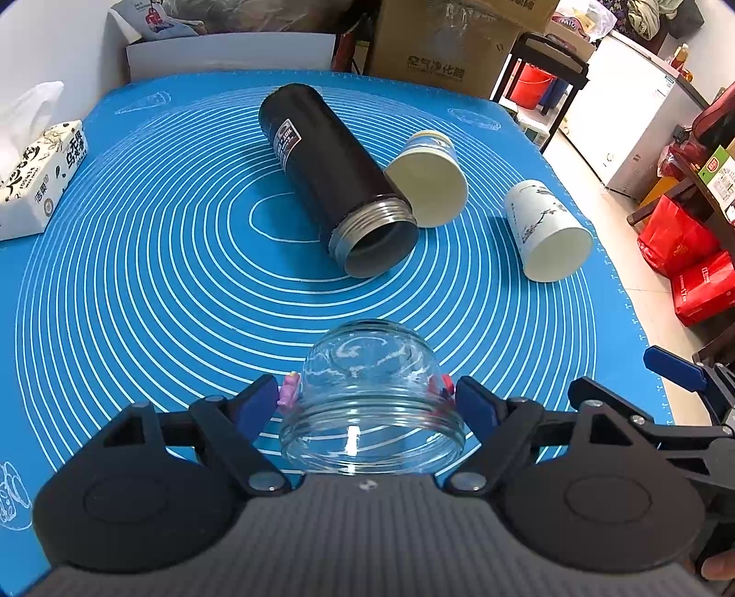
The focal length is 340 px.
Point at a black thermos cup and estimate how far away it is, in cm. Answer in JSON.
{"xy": [366, 222], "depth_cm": 19.8}
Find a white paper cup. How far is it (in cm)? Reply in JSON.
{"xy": [555, 245], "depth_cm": 24.8}
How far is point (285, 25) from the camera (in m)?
0.40
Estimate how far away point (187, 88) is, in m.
0.37
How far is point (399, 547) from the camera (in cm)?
4.3
